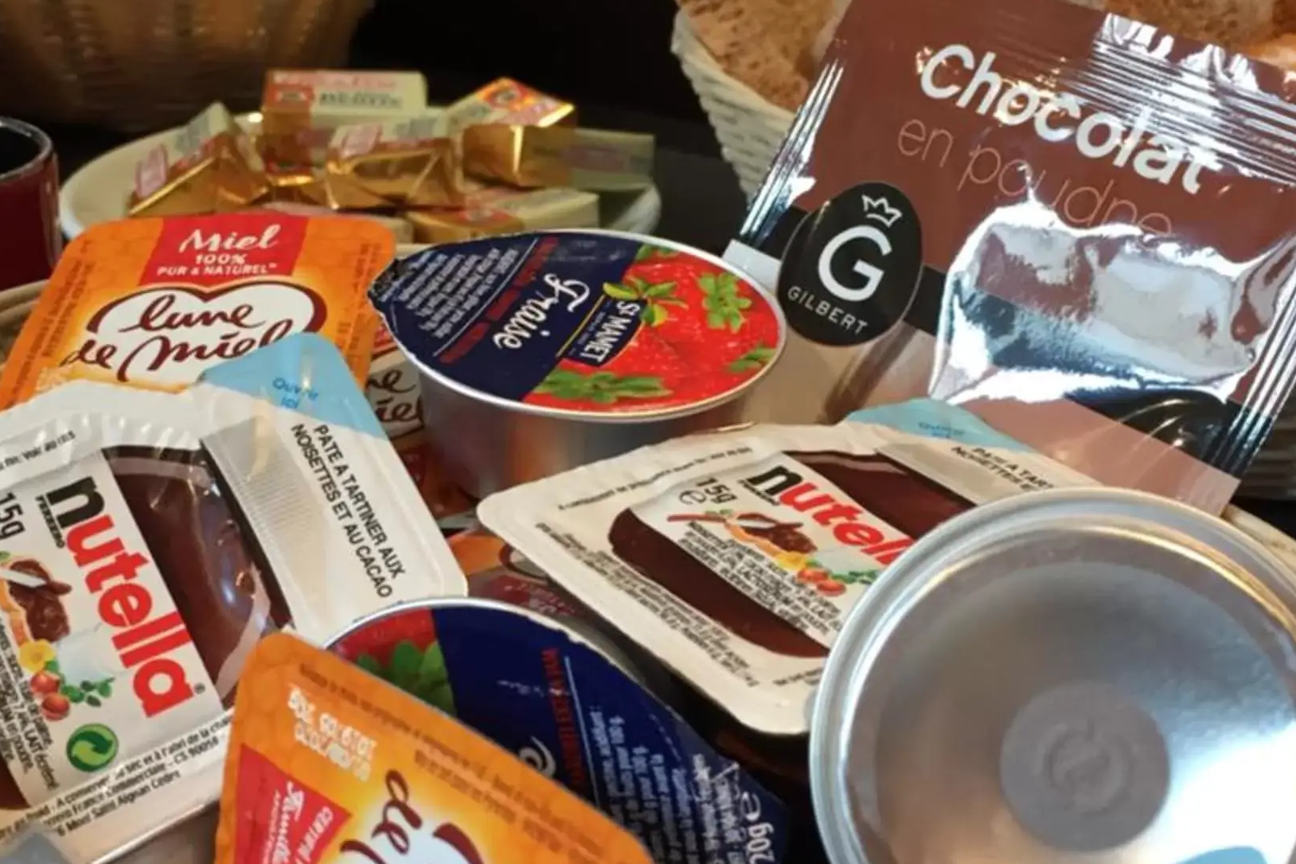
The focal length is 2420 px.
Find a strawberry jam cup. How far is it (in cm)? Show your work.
Pixel: (572, 346)
Endpoints: (405, 351), (782, 337)
Apparent size = sqrt((782 - 405)^2 + (351 - 337)^2) = 377 px
Real size ≈ 5.4 cm
Distance from the camera = focal length * real size / apparent size = 2420 * 5.4 / 377 = 34.7 cm
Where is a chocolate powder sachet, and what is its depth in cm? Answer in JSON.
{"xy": [1064, 227], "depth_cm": 35.7}
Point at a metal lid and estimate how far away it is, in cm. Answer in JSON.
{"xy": [1088, 714], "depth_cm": 28.2}
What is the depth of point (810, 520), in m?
0.315
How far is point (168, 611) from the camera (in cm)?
31.8
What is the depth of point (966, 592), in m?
0.281
